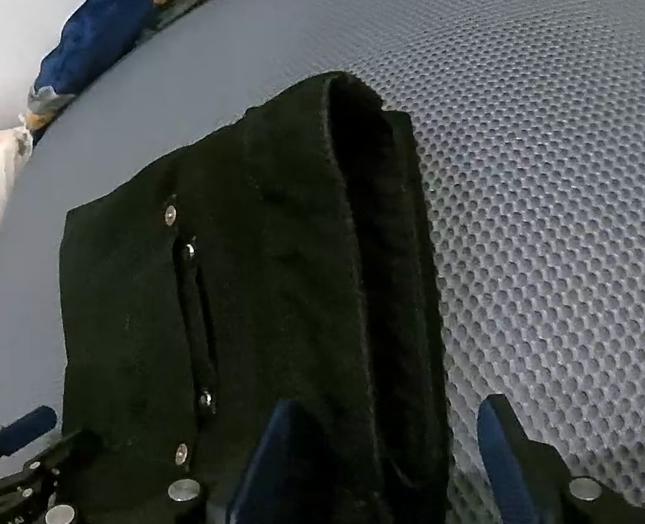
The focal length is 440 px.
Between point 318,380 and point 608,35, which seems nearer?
point 318,380

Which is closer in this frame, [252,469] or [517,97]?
[252,469]

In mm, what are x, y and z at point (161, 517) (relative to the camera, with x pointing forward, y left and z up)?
(70, 32, -47)

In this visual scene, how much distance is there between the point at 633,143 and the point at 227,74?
30.6 cm

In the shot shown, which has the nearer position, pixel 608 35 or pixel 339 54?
pixel 608 35

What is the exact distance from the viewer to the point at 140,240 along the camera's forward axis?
22.5cm

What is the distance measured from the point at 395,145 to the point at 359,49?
0.412 ft

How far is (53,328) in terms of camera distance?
342 millimetres

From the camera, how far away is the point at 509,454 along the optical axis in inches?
3.33

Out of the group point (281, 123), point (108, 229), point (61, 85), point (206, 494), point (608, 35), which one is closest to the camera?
point (206, 494)

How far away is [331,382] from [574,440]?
8.3 centimetres

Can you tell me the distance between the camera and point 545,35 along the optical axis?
0.643ft

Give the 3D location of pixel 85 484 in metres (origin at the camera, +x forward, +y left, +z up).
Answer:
(0.199, 0.137, -0.119)

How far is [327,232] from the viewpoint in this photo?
0.142 m

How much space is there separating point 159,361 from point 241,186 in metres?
0.093

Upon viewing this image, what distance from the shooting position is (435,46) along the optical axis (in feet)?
0.761

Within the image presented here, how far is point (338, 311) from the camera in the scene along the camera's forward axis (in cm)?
13.5

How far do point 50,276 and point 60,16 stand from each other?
50.9cm

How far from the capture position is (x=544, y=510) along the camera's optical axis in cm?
6.4

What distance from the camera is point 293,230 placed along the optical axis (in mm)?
152

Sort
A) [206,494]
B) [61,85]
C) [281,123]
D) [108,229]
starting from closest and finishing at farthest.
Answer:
[206,494] < [281,123] < [108,229] < [61,85]

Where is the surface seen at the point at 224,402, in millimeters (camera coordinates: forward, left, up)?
(165, 39, -54)

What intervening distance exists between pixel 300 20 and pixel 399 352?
0.291m
